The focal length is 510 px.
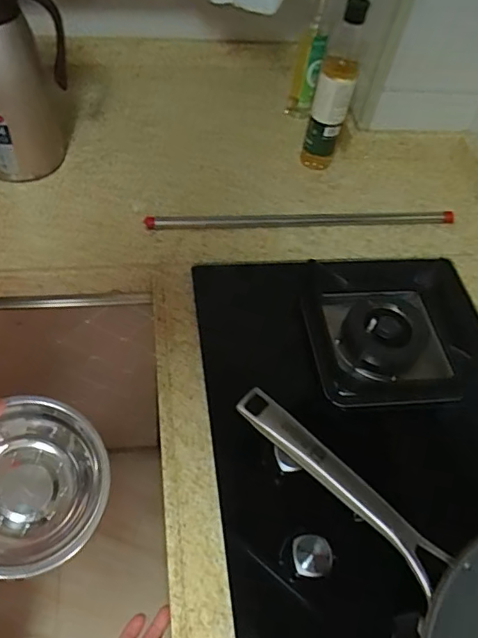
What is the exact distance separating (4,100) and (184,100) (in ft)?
1.424

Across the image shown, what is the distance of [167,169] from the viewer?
36.48 inches

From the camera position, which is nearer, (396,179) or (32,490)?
(32,490)

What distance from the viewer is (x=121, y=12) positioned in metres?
1.028

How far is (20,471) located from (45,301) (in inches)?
14.96

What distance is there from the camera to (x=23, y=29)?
73.2 centimetres

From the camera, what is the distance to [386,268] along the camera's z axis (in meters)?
0.798

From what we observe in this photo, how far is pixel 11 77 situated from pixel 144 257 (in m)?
0.323

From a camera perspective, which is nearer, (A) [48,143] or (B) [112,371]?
(A) [48,143]

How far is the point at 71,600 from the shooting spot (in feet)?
3.675

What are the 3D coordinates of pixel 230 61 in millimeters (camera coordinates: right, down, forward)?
(-22, -559, 1144)

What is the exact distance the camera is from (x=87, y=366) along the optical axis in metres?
0.981

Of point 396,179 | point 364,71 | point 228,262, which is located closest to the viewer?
point 228,262

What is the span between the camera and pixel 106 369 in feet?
3.300

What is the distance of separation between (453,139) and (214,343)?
59.3 cm

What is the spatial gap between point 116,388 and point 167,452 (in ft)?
1.678

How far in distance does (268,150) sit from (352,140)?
0.158 m

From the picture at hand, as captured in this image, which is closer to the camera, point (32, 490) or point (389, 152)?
point (32, 490)

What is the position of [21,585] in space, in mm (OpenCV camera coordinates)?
(-493, 602, 1110)

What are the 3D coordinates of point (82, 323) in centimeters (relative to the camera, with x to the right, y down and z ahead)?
(-27.4, 0.8, 88.4)

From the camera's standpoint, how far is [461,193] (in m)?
0.957

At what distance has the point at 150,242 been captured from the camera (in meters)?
0.805

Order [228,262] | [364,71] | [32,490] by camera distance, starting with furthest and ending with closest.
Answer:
1. [364,71]
2. [228,262]
3. [32,490]
